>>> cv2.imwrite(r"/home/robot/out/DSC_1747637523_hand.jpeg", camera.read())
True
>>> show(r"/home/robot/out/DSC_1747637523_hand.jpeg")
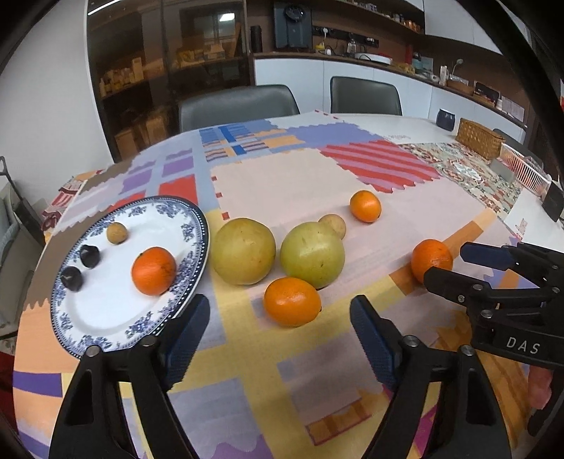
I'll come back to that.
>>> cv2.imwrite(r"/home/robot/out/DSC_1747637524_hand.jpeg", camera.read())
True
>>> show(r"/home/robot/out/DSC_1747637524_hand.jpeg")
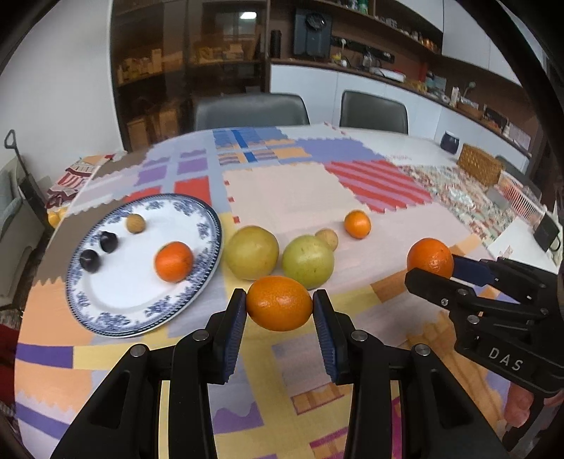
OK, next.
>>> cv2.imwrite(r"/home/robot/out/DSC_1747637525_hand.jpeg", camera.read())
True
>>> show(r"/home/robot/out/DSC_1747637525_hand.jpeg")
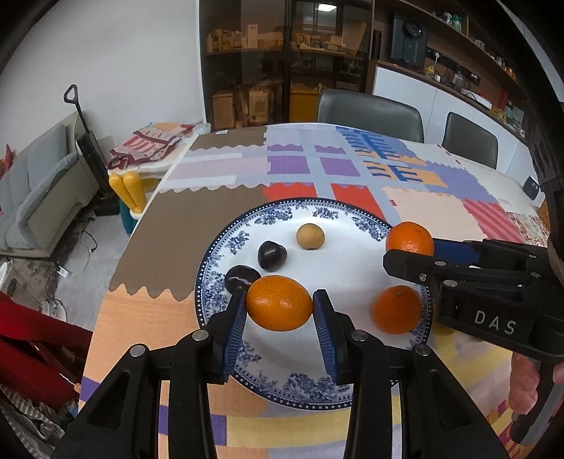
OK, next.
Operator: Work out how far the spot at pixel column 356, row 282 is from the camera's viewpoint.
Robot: 19.0 centimeters.
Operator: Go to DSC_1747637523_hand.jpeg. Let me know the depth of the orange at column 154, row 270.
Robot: It's about 14.2 centimeters away.
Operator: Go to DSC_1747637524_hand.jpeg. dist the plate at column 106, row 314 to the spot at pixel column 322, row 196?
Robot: I'd say 32.0 centimeters.
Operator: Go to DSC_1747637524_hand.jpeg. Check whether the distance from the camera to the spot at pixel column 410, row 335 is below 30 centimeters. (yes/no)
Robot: Yes
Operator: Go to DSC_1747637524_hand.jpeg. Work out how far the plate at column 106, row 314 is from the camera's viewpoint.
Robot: That's 15.3 centimeters.
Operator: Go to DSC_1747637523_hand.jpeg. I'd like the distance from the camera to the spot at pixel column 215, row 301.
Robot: The camera is 15.8 centimeters from the spot at pixel column 215, row 301.
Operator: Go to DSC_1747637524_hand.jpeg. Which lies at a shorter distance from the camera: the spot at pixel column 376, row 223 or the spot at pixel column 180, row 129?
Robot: Looks like the spot at pixel column 376, row 223.
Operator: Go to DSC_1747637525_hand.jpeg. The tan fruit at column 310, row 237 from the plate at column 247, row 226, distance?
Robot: My estimate is 6.8 centimeters.
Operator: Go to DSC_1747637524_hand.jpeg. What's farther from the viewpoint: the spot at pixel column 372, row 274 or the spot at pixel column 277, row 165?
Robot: The spot at pixel column 277, row 165 is the more distant one.
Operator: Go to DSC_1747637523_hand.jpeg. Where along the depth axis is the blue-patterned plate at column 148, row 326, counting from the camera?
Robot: That's 12.9 centimeters.
